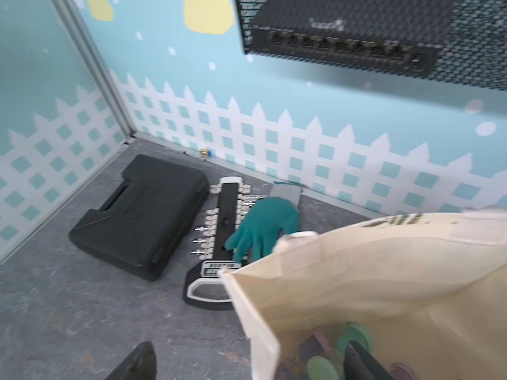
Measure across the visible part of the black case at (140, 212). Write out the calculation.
Real span ≈ 23.0 cm
Endpoints: (109, 263), (172, 163)
Span in pixels = √((172 - 109)² + (263 - 163)²) = 118 px
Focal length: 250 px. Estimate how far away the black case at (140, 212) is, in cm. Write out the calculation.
Distance from the camera = focal length · real span / span in pixels = 250 · 23.0 / 118 = 48.7 cm
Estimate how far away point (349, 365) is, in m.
0.091
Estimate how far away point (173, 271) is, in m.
0.488
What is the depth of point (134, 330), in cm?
43.0
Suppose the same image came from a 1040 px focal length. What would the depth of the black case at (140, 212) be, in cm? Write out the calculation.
Distance from the camera = focal length · real span / span in pixels = 1040 · 23.0 / 118 = 202.7 cm
